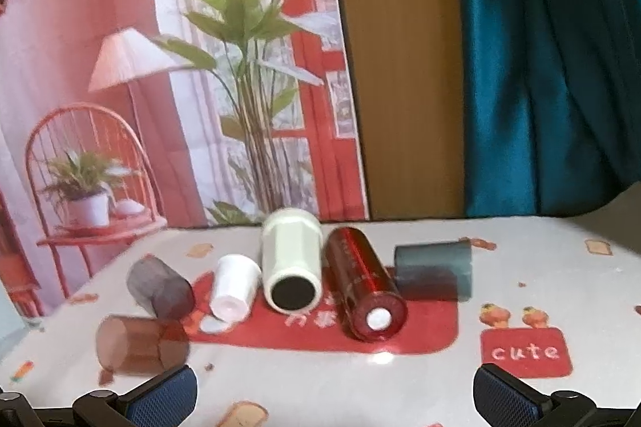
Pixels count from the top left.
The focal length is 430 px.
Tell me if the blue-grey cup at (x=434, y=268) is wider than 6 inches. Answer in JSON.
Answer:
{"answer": false}
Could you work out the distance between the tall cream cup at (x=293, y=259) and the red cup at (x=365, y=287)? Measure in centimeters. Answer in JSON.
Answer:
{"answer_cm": 10.0}
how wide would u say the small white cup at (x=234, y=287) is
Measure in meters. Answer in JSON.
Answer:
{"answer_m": 0.056}
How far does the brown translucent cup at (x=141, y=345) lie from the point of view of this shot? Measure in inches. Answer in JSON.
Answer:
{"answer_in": 16.8}
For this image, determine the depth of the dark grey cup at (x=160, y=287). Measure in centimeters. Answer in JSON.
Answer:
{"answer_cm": 50.2}
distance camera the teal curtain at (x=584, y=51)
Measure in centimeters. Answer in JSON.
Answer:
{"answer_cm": 41.5}
